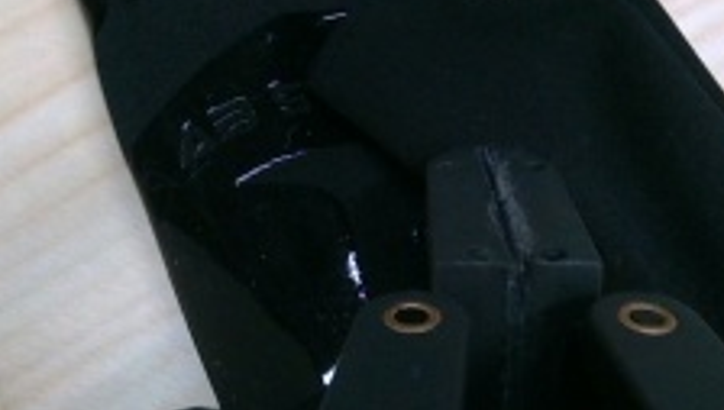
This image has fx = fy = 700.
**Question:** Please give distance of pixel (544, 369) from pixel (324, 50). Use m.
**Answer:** Straight line: 0.059m.

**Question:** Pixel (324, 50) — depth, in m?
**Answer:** Looks like 0.109m.

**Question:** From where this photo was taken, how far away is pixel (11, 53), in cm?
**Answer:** That's 14.1cm.

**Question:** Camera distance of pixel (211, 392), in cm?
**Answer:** Close to 9.6cm.

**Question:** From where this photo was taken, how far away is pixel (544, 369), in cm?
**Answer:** The camera is 8.0cm from pixel (544, 369).

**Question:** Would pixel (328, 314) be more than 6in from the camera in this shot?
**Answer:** No.

